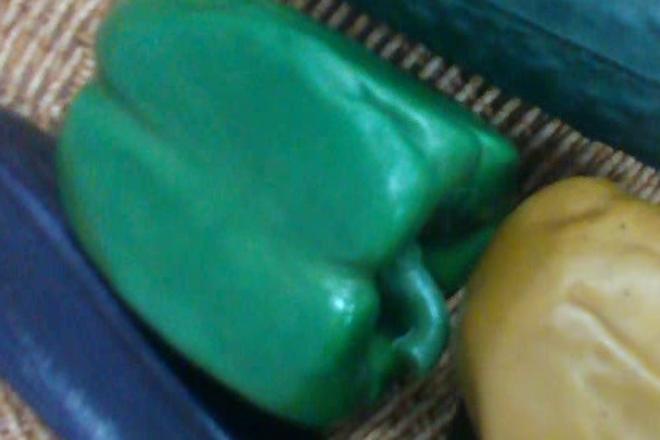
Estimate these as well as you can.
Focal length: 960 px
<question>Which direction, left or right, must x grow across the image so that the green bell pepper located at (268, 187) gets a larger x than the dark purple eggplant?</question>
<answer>right</answer>
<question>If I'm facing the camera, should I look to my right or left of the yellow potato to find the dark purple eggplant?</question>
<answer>right</answer>
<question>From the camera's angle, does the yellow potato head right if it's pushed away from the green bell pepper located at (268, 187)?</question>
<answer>yes</answer>
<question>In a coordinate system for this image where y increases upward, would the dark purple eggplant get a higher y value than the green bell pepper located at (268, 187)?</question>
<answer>no</answer>
